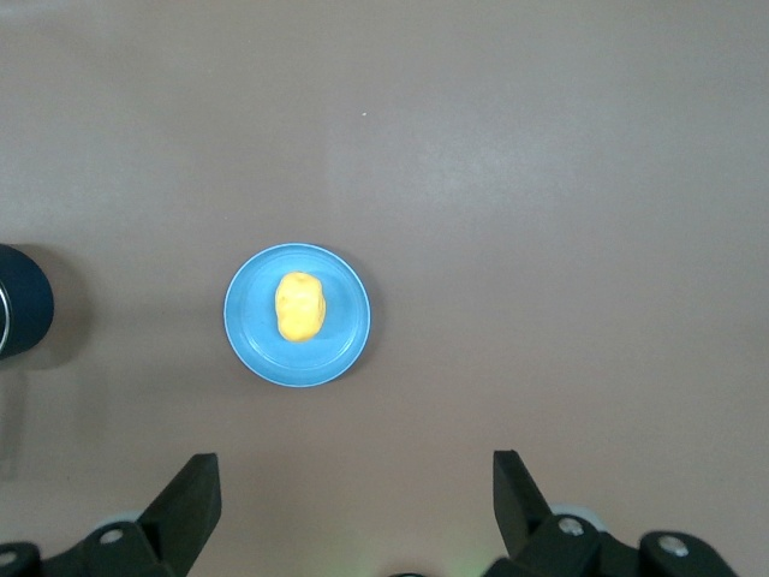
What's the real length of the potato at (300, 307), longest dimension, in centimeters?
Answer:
About 9.1cm.
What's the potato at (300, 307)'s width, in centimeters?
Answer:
Around 6.4cm, I'd say.
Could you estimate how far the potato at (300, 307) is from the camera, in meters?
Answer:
Estimated at 0.591m.
